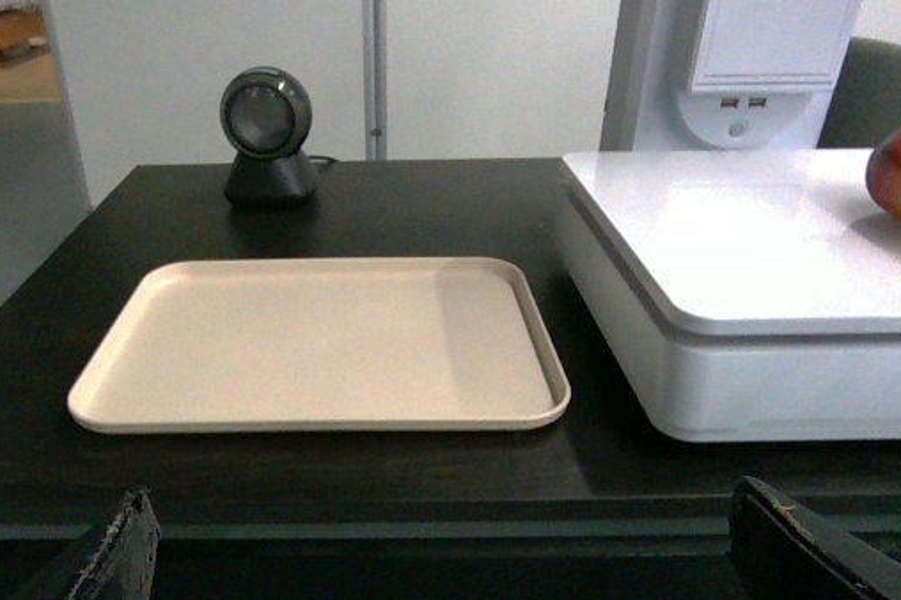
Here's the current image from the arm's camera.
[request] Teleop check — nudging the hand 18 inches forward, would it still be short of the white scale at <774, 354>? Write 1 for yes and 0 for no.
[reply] 0
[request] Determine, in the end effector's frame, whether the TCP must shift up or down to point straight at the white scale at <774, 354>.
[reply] down
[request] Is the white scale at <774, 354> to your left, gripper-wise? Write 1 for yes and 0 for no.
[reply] 0
